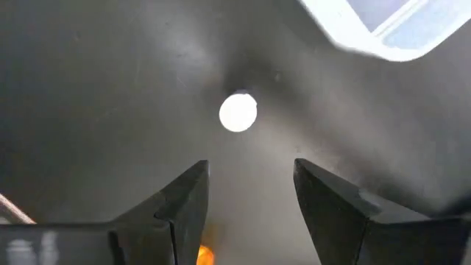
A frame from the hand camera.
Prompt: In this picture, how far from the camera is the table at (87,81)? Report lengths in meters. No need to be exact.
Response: 0.25 m from the camera.

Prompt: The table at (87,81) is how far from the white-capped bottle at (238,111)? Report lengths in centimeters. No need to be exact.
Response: Looks like 18 cm.

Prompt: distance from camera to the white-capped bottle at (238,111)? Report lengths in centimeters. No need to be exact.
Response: Approximately 18 cm.

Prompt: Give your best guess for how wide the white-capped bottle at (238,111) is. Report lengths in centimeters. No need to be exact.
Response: Probably around 3 cm.

